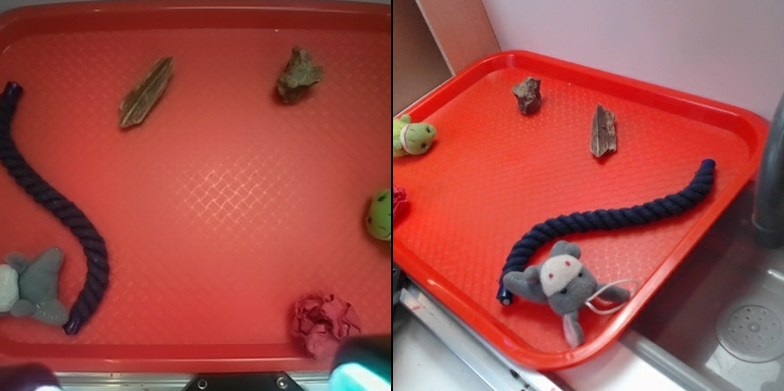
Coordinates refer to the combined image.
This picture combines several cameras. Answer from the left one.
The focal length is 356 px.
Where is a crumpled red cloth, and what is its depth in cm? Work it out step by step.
Position in the image: (323, 320)
Edge pixels: (301, 343), (345, 301)
Size in pixels = √((345 − 301)² + (343 − 301)²) = 61 px
Actual size ≈ 4.7 cm
Depth = focal length × actual size ÷ size in pixels = 356 × 4.7 ÷ 61 = 27.4 cm
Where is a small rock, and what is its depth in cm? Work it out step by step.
Position in the image: (299, 75)
Edge pixels: (277, 91), (312, 60)
Size in pixels = √((312 − 277)² + (91 − 60)²) = 47 px
Actual size ≈ 3.5 cm
Depth = focal length × actual size ÷ size in pixels = 356 × 3.5 ÷ 47 = 26.5 cm
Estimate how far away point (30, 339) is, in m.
0.274
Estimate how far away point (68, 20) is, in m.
0.289
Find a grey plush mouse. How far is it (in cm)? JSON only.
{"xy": [19, 288], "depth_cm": 24.6}
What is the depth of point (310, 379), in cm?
27.3
